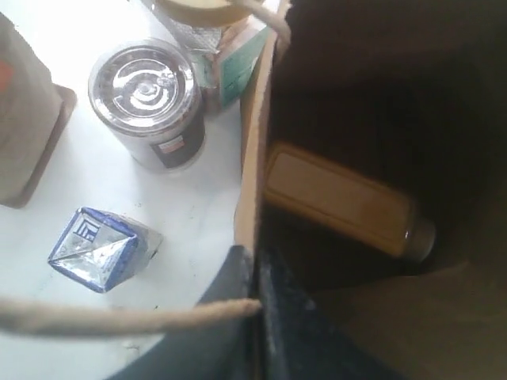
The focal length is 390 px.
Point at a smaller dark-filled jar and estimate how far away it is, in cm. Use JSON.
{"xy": [143, 89], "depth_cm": 27.1}
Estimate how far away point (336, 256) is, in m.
0.36
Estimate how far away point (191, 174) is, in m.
0.38
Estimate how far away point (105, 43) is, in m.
0.40
